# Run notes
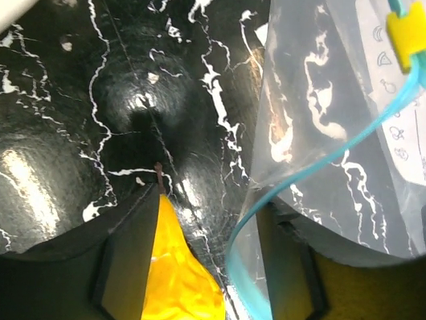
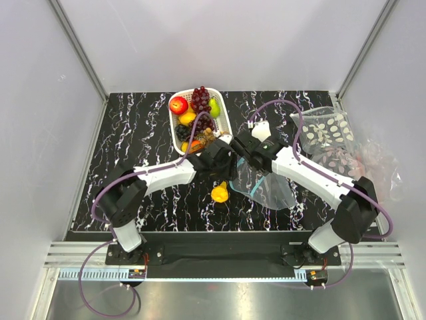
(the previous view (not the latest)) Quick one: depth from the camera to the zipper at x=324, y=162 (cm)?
about 23.4cm
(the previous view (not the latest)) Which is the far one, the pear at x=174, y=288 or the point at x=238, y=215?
the point at x=238, y=215
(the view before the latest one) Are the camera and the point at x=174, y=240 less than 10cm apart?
no
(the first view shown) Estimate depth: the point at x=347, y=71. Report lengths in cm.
about 22.8cm
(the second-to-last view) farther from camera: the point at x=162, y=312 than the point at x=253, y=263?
no
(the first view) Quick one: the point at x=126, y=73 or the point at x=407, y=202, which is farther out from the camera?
the point at x=407, y=202
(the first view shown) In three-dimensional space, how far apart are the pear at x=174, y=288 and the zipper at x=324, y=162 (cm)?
about 14.1cm
